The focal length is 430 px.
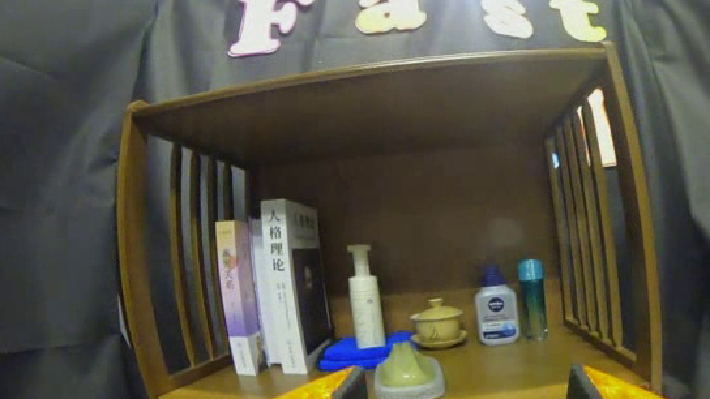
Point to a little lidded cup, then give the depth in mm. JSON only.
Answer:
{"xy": [439, 324], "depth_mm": 605}

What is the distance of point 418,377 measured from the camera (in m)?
0.405

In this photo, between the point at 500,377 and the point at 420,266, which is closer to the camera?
the point at 500,377

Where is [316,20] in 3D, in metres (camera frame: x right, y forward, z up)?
(-0.170, 1.372, 0.704)

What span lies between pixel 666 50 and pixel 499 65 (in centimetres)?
130.3

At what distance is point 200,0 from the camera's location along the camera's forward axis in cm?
137.1

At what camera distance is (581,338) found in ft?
1.761

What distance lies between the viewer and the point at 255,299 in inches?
23.11

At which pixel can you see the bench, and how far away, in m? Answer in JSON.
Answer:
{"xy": [504, 376], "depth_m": 0.442}

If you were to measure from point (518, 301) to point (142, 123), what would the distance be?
24.78 inches

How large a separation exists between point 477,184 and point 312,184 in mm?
297

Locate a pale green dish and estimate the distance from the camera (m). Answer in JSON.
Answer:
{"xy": [409, 373], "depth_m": 0.409}

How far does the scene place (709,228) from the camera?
2.725 feet

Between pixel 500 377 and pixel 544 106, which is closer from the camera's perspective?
pixel 500 377

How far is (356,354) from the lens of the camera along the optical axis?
1.844 feet

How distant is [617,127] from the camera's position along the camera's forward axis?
1.158ft

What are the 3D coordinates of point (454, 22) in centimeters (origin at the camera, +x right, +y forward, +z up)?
(31.1, 134.4, 70.9)

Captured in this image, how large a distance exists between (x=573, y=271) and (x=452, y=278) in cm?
20.6

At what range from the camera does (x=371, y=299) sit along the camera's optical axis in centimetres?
62.9

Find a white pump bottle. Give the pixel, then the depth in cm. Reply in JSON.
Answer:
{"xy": [367, 297], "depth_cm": 62.8}

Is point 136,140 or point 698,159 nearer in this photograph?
point 136,140
